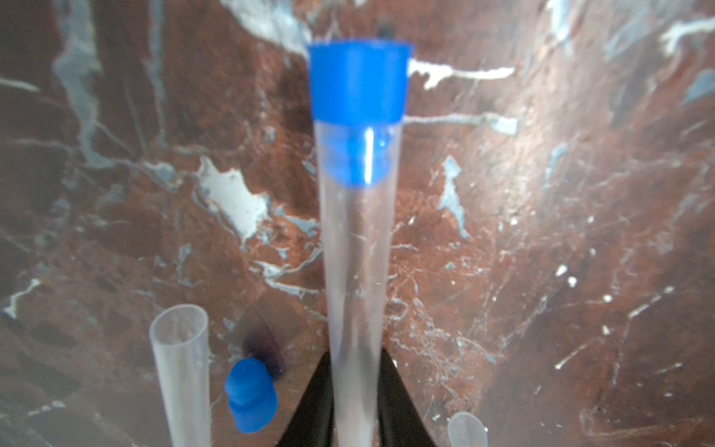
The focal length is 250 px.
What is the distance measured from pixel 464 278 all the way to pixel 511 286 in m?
0.015

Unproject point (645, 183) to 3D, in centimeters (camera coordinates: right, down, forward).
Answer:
(6.9, -0.9, 6.0)

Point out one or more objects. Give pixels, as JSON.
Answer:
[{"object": "seated stopper", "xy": [358, 81]}, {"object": "capped tube", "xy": [355, 251]}]

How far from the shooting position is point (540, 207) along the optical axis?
0.064 m

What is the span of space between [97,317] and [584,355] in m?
0.175

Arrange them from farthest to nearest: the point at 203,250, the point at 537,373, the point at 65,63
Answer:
the point at 537,373 > the point at 203,250 > the point at 65,63

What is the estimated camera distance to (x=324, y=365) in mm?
81

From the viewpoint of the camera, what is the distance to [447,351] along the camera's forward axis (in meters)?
0.091

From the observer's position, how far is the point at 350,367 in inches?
3.25

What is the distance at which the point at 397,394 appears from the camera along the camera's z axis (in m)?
0.067

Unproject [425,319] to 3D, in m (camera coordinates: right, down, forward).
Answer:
(0.023, 0.031, 0.084)

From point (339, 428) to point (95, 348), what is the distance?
10.4 cm

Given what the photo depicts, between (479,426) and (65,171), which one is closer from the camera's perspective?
(65,171)

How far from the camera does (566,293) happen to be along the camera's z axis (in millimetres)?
77

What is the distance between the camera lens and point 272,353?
95 mm

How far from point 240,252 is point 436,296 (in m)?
0.061

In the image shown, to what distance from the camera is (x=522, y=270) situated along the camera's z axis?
73 millimetres

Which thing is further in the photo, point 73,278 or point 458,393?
point 458,393
